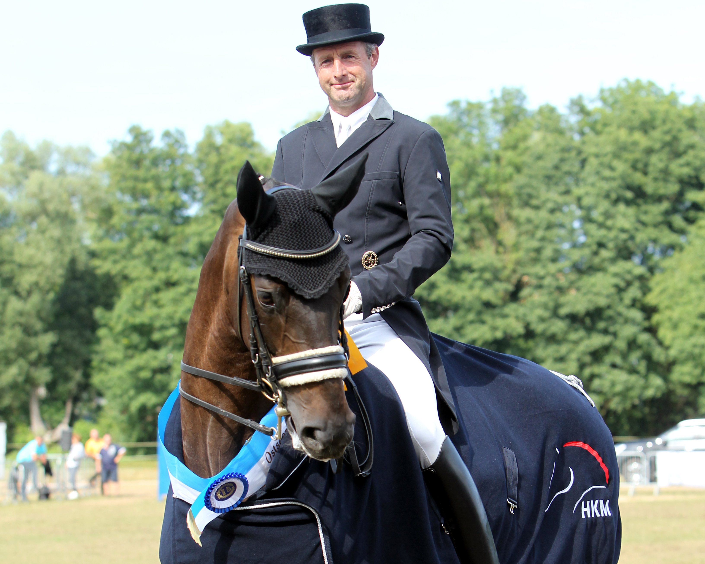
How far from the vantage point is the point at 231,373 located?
130 inches

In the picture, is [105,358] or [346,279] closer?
[346,279]

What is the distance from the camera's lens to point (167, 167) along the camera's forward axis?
149 feet

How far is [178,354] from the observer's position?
4216 cm

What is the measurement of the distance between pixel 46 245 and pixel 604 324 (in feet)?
106

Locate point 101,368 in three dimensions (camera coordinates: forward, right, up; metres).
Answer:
(48.12, -14.96, -5.15)

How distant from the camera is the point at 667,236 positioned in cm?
4003

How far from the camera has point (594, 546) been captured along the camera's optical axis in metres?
5.02

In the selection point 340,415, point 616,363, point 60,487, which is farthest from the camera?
point 616,363

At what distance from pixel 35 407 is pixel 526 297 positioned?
29.6 meters

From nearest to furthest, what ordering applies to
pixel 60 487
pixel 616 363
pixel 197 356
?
pixel 197 356, pixel 60 487, pixel 616 363

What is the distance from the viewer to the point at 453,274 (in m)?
41.2

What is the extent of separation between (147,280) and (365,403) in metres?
41.5

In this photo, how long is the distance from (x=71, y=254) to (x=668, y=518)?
4169 cm

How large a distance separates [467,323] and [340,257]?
37829mm

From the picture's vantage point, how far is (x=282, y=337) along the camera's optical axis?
9.41 feet

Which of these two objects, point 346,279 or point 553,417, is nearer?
point 346,279

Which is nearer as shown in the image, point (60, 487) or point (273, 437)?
point (273, 437)

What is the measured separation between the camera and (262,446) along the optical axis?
3.25 m

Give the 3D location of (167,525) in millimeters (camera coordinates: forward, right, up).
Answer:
(3570, -820, -1078)

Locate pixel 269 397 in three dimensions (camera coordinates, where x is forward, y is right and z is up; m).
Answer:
(2.95, -0.30, -0.42)

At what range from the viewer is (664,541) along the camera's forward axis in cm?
1236

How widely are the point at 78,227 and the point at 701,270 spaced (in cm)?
3593
